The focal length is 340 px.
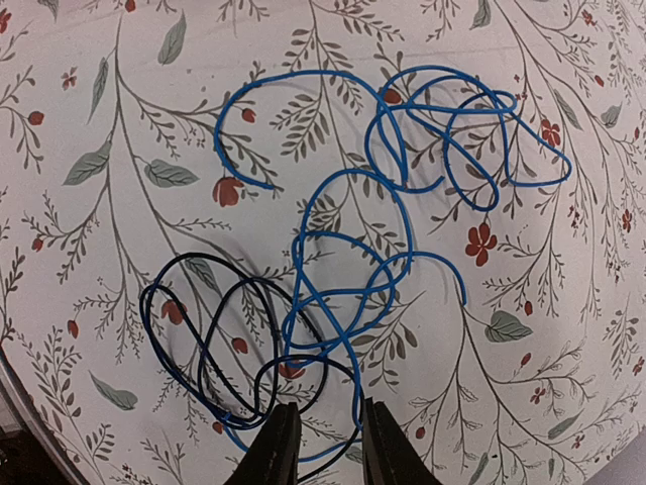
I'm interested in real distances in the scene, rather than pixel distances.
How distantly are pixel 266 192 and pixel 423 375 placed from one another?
112 millimetres

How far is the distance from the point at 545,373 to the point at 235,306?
0.179m

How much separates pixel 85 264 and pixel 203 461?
0.114 meters

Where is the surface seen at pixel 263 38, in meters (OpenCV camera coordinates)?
(-0.026, -0.087, 0.130)

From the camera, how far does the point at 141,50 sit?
0.123m

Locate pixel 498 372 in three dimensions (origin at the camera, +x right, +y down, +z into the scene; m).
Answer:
(0.094, 0.071, 0.160)

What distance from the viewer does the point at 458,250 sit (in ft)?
0.491

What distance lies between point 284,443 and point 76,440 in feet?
0.503

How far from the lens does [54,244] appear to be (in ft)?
0.413

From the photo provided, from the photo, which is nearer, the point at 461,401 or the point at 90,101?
the point at 90,101

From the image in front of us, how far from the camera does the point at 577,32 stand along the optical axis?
0.487ft

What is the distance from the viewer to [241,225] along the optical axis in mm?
137

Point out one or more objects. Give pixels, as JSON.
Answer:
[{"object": "black cable", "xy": [207, 349]}, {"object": "blue cable", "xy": [396, 193]}]

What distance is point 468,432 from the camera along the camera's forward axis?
0.533 ft

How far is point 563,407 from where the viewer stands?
17.2cm

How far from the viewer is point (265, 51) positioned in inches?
5.14

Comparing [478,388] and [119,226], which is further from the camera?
[478,388]
